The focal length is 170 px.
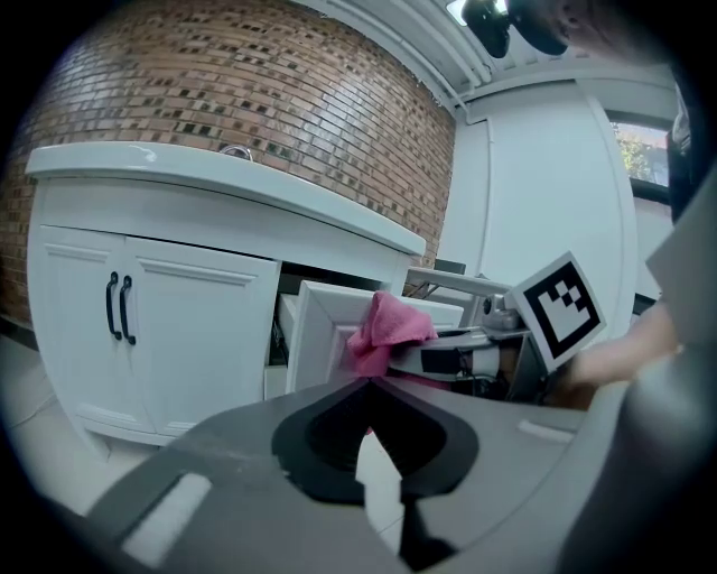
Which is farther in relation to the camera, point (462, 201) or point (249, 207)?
point (462, 201)

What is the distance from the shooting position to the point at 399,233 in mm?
389

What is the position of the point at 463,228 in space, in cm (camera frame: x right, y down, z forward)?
(78.6, -48.4, 115.5)

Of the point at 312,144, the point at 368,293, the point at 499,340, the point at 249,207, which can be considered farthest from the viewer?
the point at 312,144

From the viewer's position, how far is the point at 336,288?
5.61 inches

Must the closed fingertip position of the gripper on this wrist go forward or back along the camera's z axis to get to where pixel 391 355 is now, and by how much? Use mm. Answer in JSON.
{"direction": "forward", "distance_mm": 40}

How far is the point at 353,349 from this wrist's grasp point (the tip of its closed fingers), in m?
0.045

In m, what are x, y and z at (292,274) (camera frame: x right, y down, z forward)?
(-0.154, -0.036, 0.361)

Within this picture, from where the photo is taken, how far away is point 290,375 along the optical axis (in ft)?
0.470

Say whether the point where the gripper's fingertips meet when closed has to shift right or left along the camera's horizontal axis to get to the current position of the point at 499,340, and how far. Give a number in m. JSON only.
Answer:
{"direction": "right", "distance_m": 0.094}

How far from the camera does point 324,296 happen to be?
134 millimetres

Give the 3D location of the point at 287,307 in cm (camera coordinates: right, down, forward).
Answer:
(-13.1, 3.1, 28.1)

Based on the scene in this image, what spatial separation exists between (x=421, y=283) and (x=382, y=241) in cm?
66.8

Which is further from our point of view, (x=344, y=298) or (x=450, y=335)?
(x=450, y=335)

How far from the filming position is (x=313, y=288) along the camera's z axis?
0.419 ft

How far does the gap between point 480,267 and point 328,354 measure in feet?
4.033

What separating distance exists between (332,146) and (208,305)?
88.5 cm

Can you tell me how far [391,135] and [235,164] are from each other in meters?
1.098

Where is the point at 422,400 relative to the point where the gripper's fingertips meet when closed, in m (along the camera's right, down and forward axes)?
(0.022, 0.000, -0.039)

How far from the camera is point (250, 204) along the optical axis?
0.781ft

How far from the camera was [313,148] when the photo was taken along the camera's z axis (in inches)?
25.48

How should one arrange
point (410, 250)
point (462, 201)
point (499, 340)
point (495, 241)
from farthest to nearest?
point (462, 201), point (495, 241), point (410, 250), point (499, 340)

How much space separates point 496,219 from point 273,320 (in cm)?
139.9

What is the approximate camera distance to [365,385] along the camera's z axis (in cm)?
9.8

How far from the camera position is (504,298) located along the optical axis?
134 mm

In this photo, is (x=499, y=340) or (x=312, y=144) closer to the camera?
(x=499, y=340)

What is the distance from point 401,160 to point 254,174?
106.8 centimetres
